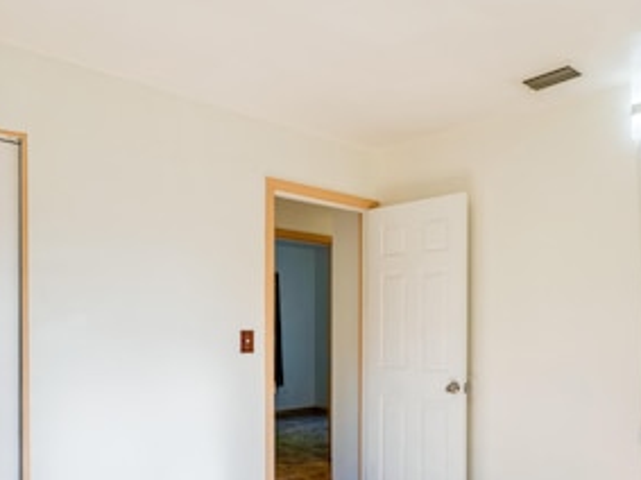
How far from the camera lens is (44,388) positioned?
2.68m

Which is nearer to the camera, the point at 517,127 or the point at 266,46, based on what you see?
the point at 266,46

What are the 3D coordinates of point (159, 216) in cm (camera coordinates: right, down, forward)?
(-75, -9, 310)

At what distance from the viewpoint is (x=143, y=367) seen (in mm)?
2954

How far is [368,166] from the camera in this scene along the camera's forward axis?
4080 millimetres

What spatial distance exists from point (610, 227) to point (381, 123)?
142cm

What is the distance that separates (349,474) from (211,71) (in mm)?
2718

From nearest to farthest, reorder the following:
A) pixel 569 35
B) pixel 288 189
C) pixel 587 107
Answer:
pixel 569 35, pixel 587 107, pixel 288 189

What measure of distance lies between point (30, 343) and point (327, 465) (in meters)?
3.30

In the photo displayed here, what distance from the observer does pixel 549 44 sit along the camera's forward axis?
8.32ft

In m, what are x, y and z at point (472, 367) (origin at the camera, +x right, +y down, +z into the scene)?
(0.88, 0.74, 3.34)

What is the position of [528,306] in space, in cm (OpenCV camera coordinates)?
(111, 36, 308)

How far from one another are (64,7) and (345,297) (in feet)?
8.15

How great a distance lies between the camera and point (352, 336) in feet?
14.0

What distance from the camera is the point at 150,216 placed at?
10.1 feet

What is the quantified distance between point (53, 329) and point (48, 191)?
0.59 metres

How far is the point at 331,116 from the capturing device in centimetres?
351

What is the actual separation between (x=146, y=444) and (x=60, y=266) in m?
0.91

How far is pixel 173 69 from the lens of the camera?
118 inches

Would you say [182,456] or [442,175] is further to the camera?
[442,175]

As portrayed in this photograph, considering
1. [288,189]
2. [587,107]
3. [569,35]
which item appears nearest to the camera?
[569,35]

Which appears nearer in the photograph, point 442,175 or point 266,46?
point 266,46

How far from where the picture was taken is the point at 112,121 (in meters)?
3.04
